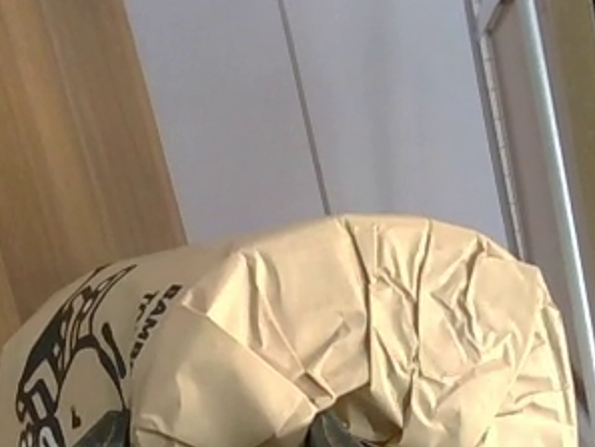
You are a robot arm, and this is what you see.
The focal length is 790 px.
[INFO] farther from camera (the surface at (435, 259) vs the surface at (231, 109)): the surface at (231, 109)
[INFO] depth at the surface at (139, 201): 34.4cm
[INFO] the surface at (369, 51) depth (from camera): 45.5cm
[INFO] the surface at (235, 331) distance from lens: 12.6cm
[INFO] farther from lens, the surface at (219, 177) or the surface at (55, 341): the surface at (219, 177)
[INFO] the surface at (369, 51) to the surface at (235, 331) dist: 35.1cm
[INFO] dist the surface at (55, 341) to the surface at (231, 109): 30.9cm
